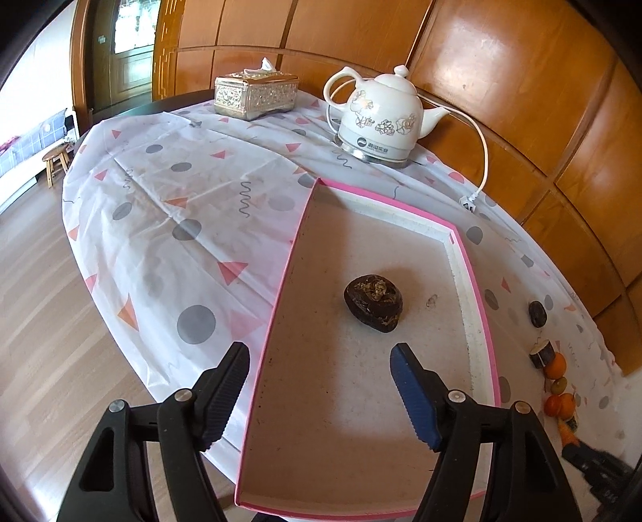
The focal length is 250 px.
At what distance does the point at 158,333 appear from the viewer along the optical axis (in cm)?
15.9

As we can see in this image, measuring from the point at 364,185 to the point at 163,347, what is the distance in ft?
1.02

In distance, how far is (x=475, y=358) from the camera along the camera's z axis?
7.45 inches

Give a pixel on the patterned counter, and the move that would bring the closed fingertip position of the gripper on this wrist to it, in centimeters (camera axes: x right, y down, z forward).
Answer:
[168, 224], offset (-15.1, -9.0, 8.0)

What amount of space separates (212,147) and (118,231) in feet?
0.69

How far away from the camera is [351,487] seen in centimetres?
11.7

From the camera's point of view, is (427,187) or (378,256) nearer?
(378,256)

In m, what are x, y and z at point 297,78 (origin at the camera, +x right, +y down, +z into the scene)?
(-0.051, -0.470, 0.435)

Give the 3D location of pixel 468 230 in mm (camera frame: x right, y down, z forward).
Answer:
(231, -76, 326)

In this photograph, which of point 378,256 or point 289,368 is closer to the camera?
point 289,368

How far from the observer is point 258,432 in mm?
129

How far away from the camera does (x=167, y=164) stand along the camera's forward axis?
278 mm

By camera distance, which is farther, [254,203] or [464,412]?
[254,203]

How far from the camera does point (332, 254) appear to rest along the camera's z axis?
23.4cm

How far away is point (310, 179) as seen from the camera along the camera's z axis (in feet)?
1.01

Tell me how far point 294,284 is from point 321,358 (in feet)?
0.21

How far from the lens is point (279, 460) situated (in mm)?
121

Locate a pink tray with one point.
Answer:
[280,301]

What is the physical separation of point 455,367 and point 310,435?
141 millimetres
